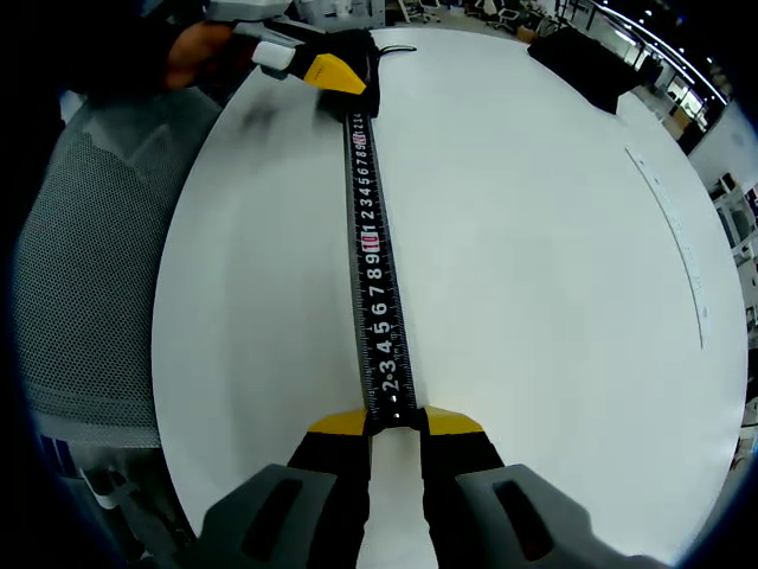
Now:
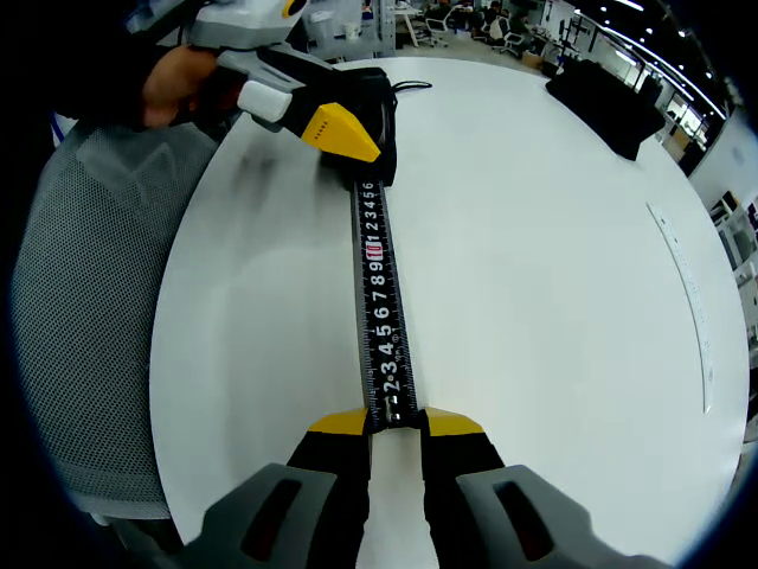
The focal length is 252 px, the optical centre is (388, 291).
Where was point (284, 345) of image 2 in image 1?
[283, 235]
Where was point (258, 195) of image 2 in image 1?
[263, 135]
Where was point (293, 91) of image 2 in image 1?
[296, 47]
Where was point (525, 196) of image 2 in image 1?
[496, 125]
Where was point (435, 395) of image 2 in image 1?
[417, 265]
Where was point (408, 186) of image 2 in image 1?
[391, 119]
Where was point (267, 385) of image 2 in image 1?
[265, 271]
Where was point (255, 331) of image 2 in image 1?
[258, 229]
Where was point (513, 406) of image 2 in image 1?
[494, 280]
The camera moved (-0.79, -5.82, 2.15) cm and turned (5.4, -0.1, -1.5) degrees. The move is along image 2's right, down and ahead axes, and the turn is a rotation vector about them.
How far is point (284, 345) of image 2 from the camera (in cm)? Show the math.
In image 1: (283, 235)
Lens distortion: too large to triangulate
Estimated depth ≈ 14.2 cm
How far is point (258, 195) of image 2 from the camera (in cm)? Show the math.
In image 1: (263, 135)
Lens distortion: too large to triangulate
Estimated depth ≈ 19.5 cm
